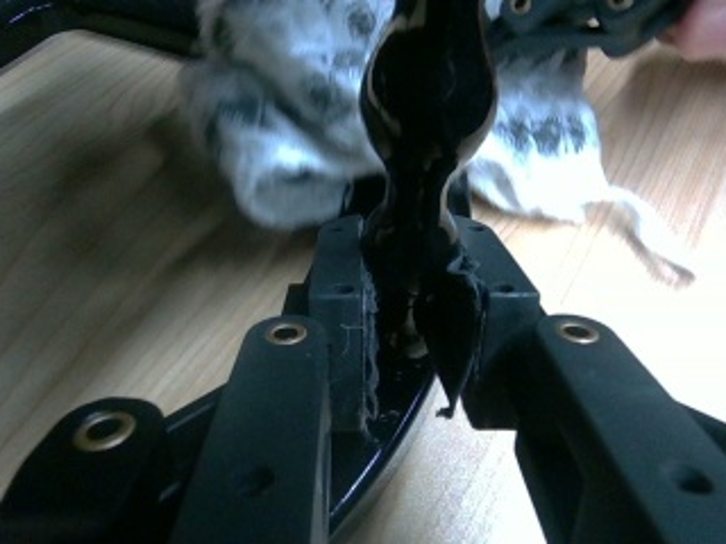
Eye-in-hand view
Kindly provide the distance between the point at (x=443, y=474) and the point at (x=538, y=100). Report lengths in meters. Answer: About 0.112 m.
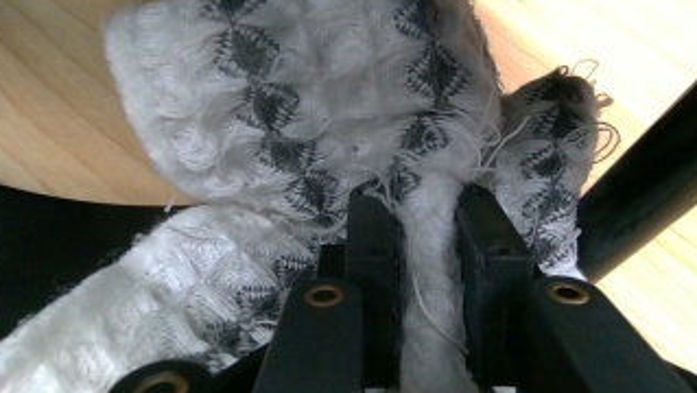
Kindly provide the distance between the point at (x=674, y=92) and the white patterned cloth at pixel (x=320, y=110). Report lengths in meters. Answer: About 0.187 m.
